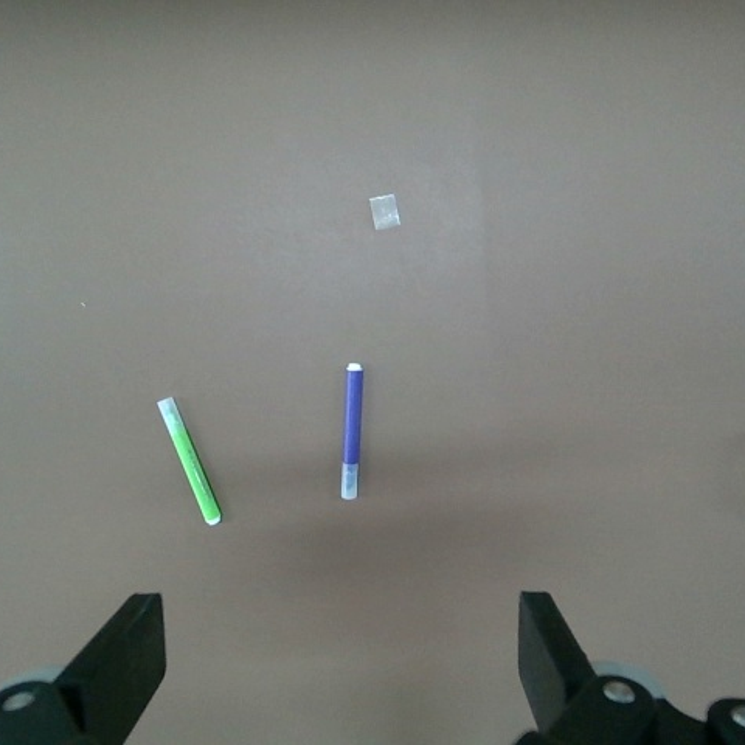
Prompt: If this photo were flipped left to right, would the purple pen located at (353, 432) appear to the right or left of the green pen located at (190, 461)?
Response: left

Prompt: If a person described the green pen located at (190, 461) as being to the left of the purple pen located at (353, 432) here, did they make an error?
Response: no

